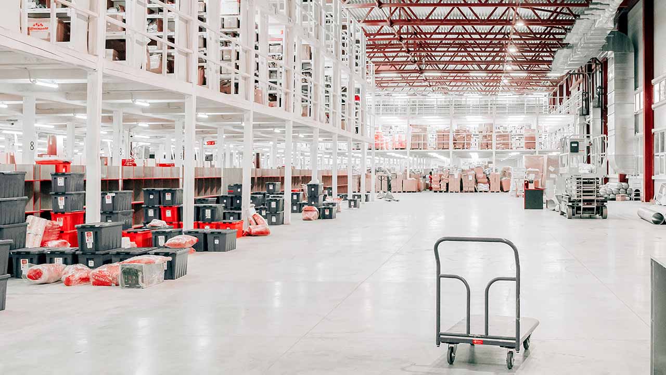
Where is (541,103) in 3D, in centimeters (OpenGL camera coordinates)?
(1799, 725, -4978)

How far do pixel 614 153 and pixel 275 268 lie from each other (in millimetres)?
25216

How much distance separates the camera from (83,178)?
10516 mm

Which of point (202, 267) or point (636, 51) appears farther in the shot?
point (636, 51)

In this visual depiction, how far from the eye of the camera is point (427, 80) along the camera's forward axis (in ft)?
148

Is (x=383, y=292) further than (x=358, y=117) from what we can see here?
No

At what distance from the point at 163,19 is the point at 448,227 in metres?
9.23

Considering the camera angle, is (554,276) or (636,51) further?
(636,51)

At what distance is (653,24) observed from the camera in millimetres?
26266

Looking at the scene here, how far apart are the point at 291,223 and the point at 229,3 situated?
651 centimetres

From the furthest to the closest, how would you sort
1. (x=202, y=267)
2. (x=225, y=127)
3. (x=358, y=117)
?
(x=358, y=117)
(x=225, y=127)
(x=202, y=267)

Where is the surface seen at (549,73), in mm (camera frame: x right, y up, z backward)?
(12447, 6530, -33125)

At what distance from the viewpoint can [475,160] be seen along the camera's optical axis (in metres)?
68.1

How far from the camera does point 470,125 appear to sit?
4656 cm

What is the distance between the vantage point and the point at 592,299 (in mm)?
6758

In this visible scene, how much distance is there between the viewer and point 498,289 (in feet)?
24.3

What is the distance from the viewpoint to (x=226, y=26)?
14516 millimetres

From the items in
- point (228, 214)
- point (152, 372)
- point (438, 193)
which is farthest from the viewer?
point (438, 193)

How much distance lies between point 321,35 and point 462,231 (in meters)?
8.43

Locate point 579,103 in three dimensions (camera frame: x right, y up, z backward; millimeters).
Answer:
(15812, 5348, -36938)

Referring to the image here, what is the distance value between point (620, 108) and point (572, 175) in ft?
41.2

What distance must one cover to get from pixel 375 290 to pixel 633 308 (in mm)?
2931

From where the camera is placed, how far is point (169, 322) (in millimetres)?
5660
